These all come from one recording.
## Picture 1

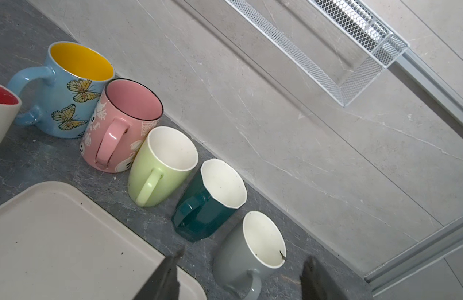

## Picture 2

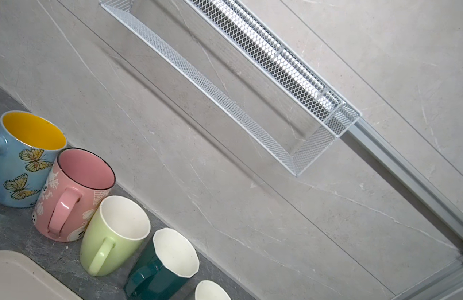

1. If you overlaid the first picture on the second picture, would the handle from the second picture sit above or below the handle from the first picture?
below
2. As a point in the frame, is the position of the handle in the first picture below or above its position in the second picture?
above
